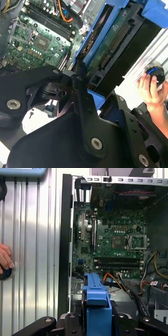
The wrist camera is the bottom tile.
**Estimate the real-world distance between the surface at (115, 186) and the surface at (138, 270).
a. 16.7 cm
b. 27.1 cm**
b

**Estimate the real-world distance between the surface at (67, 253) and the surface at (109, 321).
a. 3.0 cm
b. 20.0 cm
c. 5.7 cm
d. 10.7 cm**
b

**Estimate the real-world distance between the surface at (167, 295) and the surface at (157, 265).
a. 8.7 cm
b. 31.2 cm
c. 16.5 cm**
c

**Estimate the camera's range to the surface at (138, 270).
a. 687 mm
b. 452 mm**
b

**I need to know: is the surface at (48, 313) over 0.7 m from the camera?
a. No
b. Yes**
a

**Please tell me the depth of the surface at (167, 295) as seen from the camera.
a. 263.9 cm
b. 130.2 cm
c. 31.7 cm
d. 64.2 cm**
c

